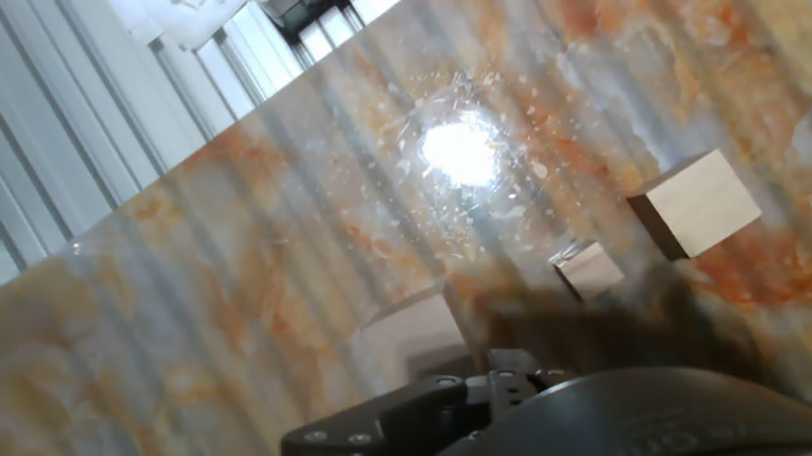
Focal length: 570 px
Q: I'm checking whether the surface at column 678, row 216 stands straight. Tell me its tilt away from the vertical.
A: 89°.
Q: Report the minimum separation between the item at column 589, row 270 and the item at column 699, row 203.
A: 3 cm.
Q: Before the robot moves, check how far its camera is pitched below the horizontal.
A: 84°.
